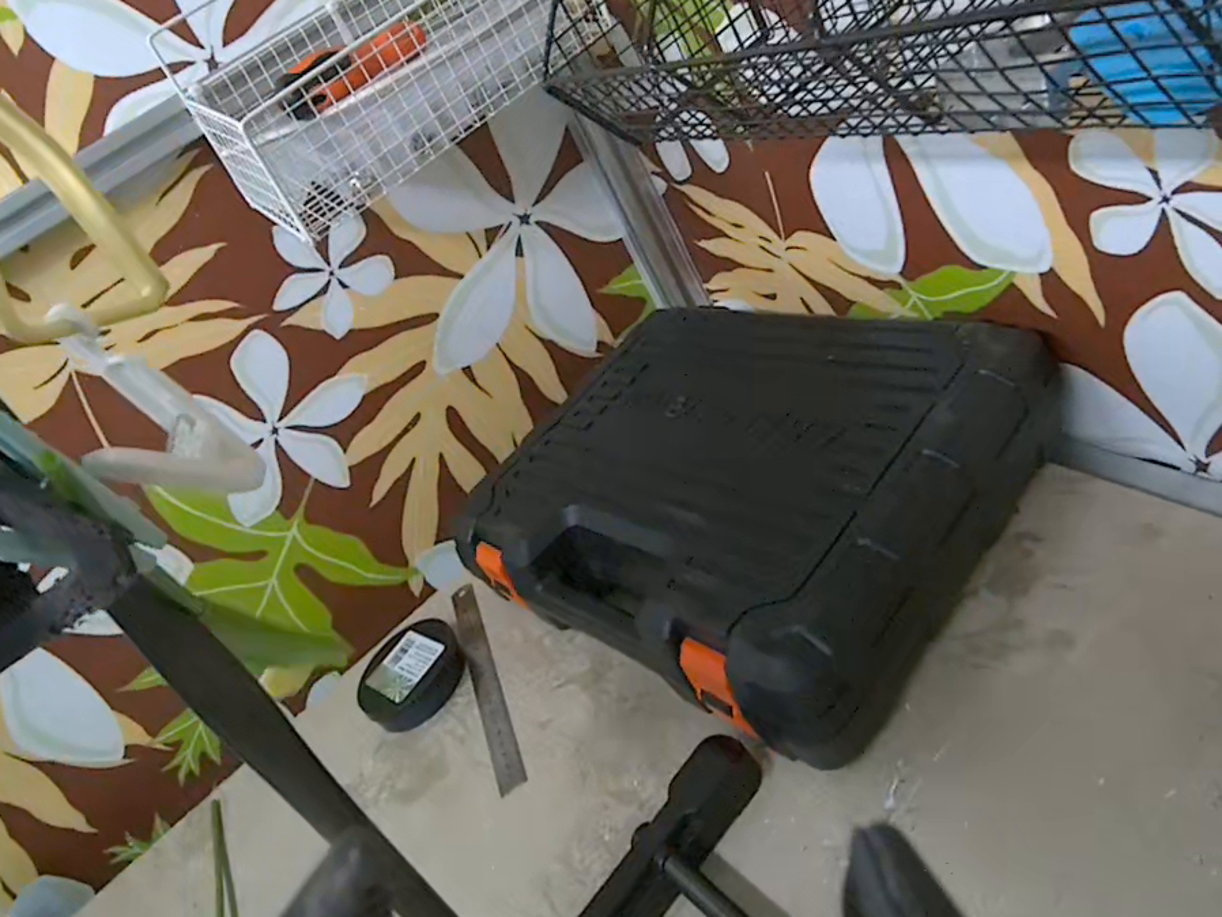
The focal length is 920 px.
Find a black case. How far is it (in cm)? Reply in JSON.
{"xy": [765, 498], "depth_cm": 53.8}
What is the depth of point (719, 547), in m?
0.523
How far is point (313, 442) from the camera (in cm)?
76.0
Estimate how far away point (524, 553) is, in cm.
62.6
